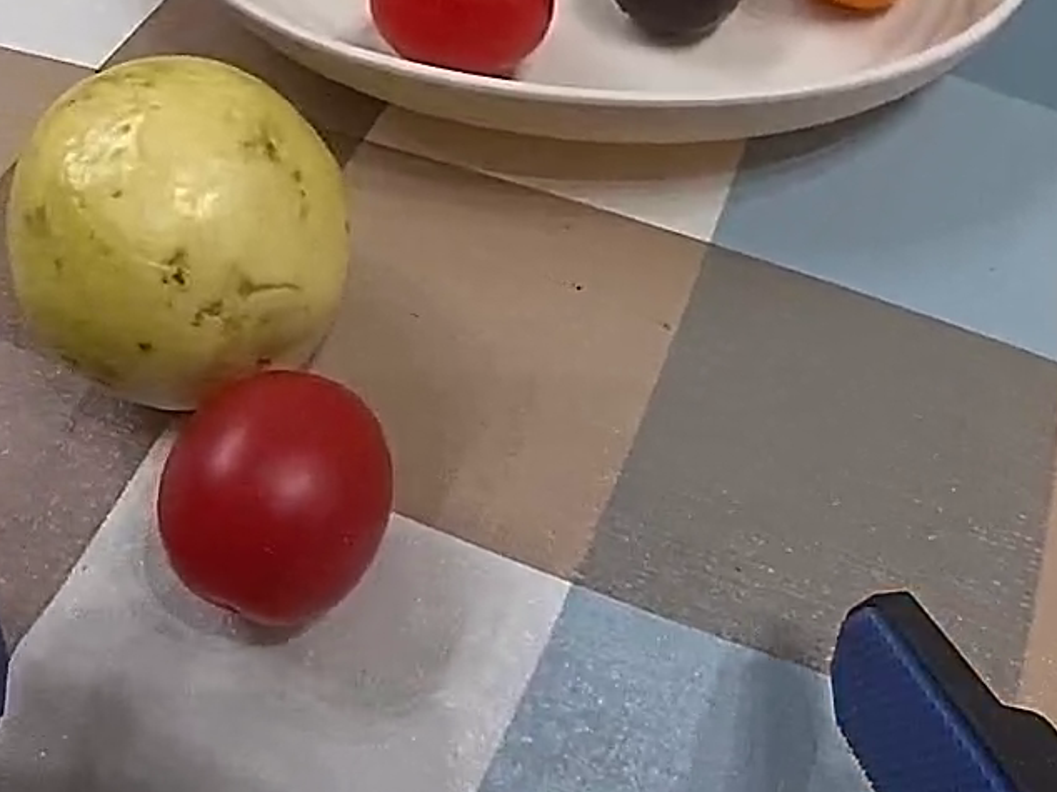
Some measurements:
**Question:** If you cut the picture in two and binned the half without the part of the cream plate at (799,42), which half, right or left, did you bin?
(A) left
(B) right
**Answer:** A

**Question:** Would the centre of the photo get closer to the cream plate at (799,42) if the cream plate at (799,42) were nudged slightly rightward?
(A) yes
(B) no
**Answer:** B

